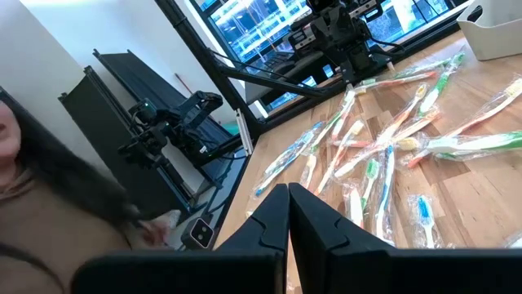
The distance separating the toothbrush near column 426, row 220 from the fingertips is 238 millimeters.
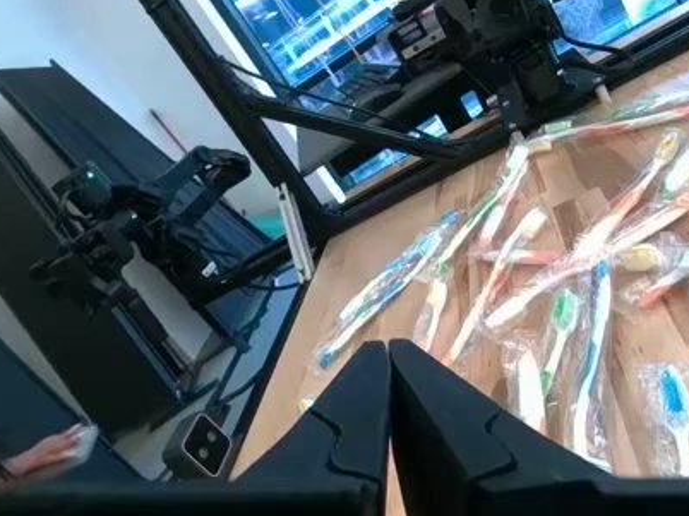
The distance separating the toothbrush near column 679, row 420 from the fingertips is 238 millimeters.
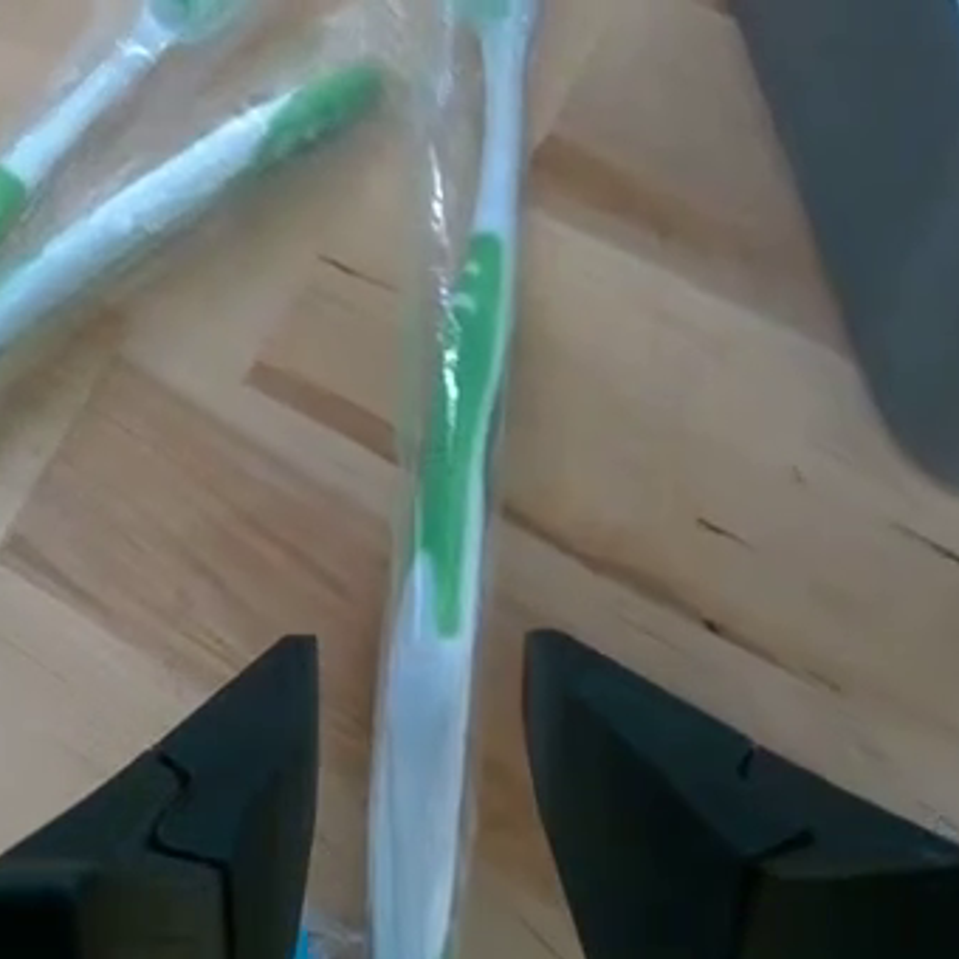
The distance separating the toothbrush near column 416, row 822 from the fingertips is 28 millimeters.
